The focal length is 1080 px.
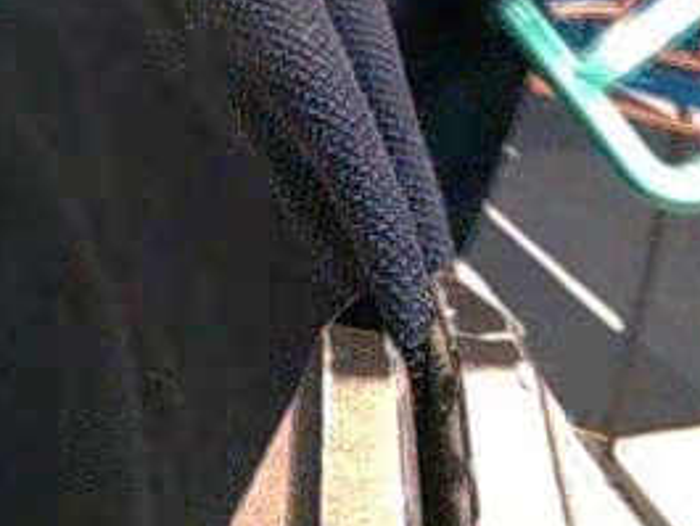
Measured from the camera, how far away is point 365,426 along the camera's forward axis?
0.08 metres

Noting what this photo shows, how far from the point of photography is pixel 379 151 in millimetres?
87

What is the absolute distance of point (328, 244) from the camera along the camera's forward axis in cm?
9.2

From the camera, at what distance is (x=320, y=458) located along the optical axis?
0.07 m

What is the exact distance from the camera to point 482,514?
0.07 m

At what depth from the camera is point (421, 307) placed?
8.8 cm

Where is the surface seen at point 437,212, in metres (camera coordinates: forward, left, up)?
(0.093, -0.007, 0.004)

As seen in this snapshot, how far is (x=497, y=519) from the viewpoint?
0.235ft

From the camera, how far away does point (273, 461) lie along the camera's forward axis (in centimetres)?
7.6

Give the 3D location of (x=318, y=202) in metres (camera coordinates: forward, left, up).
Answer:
(0.092, 0.003, 0.005)

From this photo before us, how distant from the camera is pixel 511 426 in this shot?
78 mm
